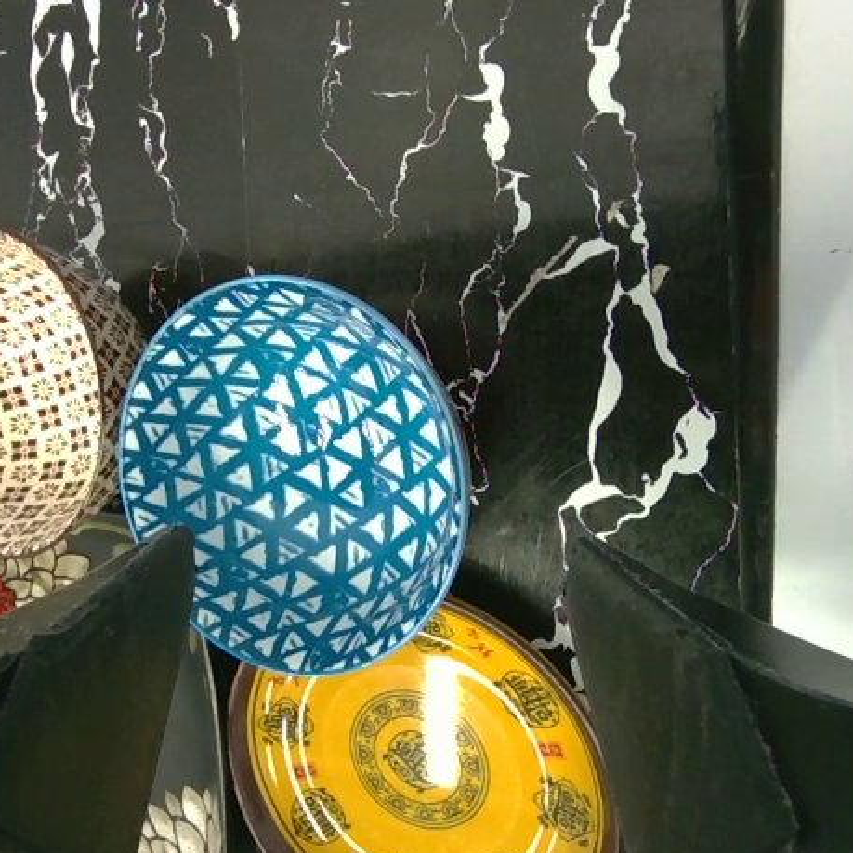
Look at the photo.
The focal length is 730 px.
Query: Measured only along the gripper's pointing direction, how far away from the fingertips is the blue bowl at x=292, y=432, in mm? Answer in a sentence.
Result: The fingertips would come level with the blue bowl at x=292, y=432 after a forward move of 87 millimetres.
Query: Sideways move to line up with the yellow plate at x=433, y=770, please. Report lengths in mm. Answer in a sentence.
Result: The off-center distance of the yellow plate from the gripper centerline is 21 millimetres to the right.
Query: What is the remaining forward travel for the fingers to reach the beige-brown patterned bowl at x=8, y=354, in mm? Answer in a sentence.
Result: The forward distance from the fingertips along the tool axis to the beige-brown patterned bowl at x=8, y=354 is 112 millimetres.
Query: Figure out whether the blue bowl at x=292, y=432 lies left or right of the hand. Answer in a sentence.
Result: The blue bowl at x=292, y=432 is positioned to the gripper's left.
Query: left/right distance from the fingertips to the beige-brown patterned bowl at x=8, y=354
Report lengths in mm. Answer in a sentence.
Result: Centering the tool tip on the beige-brown patterned bowl at x=8, y=354 calls for a sideways translation of 130 millimetres to the left.
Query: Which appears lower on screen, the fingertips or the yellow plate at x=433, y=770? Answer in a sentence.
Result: In the 2D image, the yellow plate at x=433, y=770 appears lower than the fingertips.
